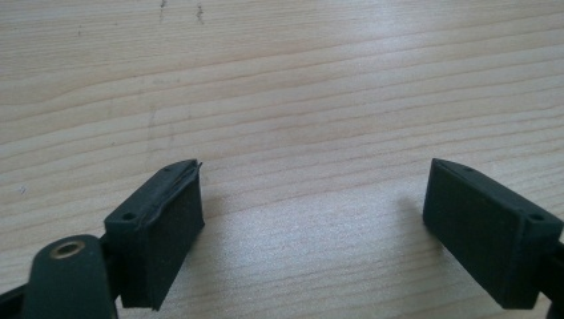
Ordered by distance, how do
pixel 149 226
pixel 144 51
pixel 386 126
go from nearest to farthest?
1. pixel 149 226
2. pixel 386 126
3. pixel 144 51

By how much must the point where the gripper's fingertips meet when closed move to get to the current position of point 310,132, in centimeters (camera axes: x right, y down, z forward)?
(0.2, -1.9, 0.7)

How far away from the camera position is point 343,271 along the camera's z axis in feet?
0.313

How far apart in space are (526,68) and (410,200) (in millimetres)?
95

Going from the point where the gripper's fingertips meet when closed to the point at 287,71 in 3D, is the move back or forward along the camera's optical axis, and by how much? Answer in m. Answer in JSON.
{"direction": "forward", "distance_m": 0.023}

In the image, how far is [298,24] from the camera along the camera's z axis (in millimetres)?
152

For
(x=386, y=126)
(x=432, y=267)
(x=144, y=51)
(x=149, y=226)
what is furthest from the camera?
(x=144, y=51)

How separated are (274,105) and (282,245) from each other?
6.0 cm

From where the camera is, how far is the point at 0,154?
117 millimetres

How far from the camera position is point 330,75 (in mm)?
135

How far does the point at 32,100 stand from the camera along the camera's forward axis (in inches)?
5.12

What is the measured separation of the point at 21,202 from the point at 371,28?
0.173 m

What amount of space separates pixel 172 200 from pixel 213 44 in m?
0.102

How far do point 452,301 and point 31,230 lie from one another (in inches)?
5.75

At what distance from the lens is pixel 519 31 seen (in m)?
0.148

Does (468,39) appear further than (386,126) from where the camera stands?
Yes

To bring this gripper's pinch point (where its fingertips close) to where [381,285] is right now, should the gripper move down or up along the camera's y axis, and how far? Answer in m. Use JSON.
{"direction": "down", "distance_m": 0.033}

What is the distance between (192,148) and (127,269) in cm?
6.4

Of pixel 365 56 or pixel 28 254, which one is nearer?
pixel 28 254

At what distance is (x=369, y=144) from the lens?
11.8cm

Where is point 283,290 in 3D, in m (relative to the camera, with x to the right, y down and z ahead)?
(0.001, 0.042, 0.093)

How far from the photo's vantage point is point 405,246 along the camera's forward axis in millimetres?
99

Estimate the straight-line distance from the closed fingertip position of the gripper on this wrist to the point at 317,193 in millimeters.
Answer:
8

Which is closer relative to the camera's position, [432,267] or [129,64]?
[432,267]

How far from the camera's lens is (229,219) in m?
0.104

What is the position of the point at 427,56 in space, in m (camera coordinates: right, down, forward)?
(0.071, -0.051, 0.140)

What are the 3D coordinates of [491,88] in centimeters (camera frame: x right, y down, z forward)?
(9.6, -3.3, 13.1)
